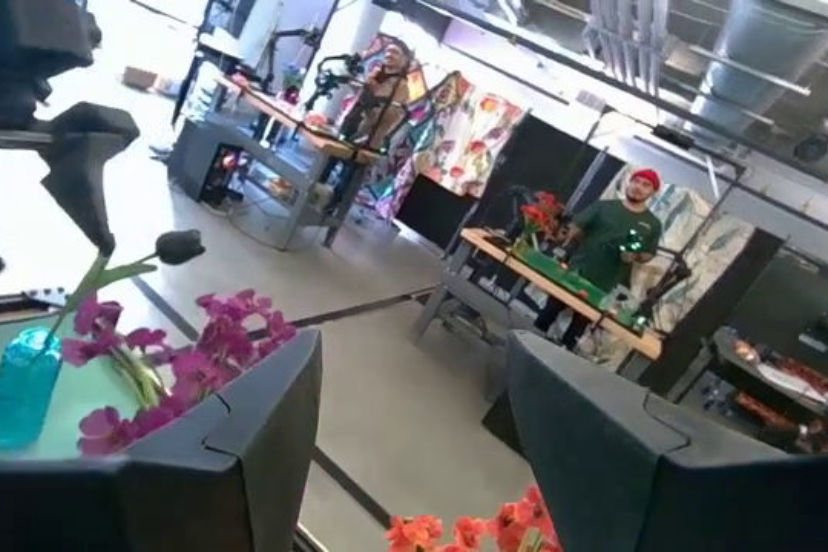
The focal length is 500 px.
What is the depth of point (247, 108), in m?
3.816
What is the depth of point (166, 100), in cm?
453.0
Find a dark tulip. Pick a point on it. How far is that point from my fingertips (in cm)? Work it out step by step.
Where the fingertips would meet: pixel (428, 356), depth ≈ 10.9 cm
Dark tulip: pixel (178, 244), depth ≈ 49.2 cm
Forward = object depth - fingertip depth = 49.2 - 10.9 = 38.3 cm
Right of the fingertips ≈ -20.9 cm
Down from the fingertips ≈ -4.5 cm
Straight-line distance = √(forward² + right² + down²) = √(38.3² + (-20.9)² + (-4.5)²) = 43.9 cm
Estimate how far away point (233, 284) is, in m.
2.847
